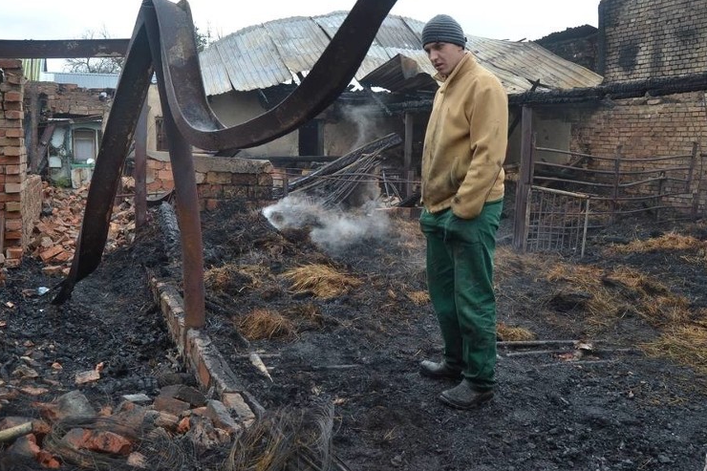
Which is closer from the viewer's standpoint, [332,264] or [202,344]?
[202,344]

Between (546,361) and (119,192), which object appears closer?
(546,361)

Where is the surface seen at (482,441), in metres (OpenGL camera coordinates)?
(0.60, -0.96, -2.78)

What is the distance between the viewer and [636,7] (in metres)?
14.7

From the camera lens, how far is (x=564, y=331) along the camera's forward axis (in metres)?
5.05

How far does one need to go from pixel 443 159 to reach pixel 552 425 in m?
1.48

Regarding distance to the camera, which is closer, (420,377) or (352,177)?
(420,377)

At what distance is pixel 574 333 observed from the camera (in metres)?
5.01

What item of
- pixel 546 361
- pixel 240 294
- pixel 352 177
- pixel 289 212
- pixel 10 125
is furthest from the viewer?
pixel 352 177

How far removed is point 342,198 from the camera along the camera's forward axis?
11.0 m

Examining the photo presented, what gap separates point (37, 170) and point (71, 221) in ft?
26.3

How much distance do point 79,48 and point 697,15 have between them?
44.5 feet

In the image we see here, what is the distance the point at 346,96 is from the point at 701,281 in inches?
413

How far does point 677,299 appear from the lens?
6.34 meters

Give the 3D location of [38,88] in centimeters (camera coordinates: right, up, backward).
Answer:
(-944, 442, -1762)

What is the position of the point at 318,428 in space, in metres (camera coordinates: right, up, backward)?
(-0.14, -0.76, -2.35)

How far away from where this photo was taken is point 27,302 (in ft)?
17.8

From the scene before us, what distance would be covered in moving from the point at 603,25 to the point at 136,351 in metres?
15.4

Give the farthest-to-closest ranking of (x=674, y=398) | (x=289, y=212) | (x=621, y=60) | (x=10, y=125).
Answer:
(x=621, y=60), (x=289, y=212), (x=10, y=125), (x=674, y=398)

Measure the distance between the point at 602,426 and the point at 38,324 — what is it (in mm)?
4261

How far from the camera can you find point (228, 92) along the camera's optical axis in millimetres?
16094

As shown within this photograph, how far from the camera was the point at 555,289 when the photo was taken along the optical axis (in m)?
6.54

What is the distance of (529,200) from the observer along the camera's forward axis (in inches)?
356
